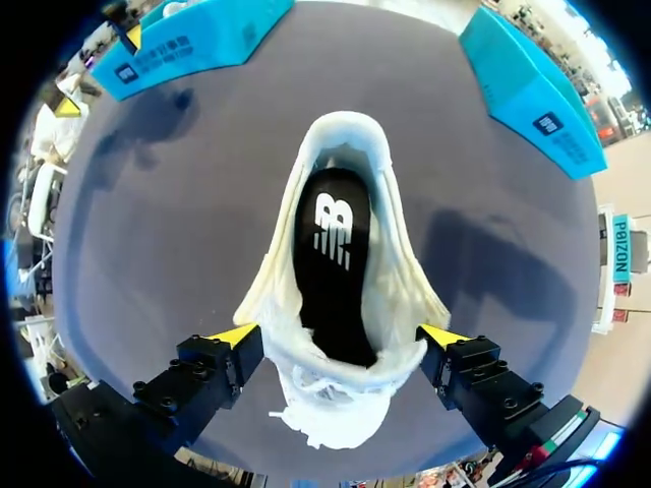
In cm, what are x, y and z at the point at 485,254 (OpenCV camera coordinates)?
(18.6, 0.6, 22.8)

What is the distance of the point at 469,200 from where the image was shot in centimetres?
22.9

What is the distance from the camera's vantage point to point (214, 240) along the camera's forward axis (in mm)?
198

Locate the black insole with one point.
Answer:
[331,264]

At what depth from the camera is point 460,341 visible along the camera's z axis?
0.075m

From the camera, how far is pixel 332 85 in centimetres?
21.9

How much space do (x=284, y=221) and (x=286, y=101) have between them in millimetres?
194

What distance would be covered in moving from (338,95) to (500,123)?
0.290 metres

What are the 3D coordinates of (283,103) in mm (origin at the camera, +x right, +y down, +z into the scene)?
(-70, -181, 212)

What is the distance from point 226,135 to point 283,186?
10.6cm

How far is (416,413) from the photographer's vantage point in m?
0.209

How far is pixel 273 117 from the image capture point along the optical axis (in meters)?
0.210

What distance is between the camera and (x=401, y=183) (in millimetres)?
220

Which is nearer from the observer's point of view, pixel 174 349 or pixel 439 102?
pixel 174 349

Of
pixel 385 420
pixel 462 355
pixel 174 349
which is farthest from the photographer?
pixel 385 420

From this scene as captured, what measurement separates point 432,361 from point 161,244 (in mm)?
284

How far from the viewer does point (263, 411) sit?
0.192 m

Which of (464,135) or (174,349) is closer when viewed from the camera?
(174,349)
